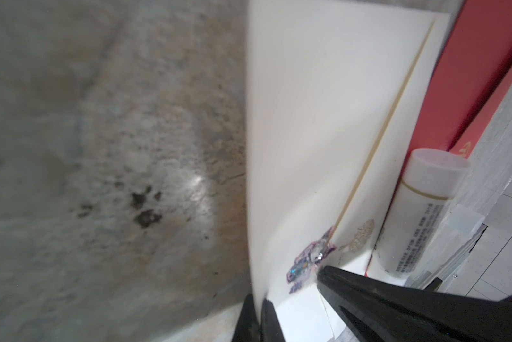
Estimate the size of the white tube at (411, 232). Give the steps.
True span ≈ 8.0 cm
Opposite edges: (393, 277), (445, 151)
Span in pixels = √((445 − 393)² + (277 − 151)²) = 136 px
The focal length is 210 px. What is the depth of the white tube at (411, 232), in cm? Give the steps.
Depth = focal length × true span ÷ span in pixels = 210 × 8.0 ÷ 136 = 12.4 cm
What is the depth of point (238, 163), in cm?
6.5
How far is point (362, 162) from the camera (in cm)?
9.6
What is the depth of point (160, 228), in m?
0.061
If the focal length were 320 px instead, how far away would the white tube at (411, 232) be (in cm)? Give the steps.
Depth = focal length × true span ÷ span in pixels = 320 × 8.0 ÷ 136 = 18.8 cm
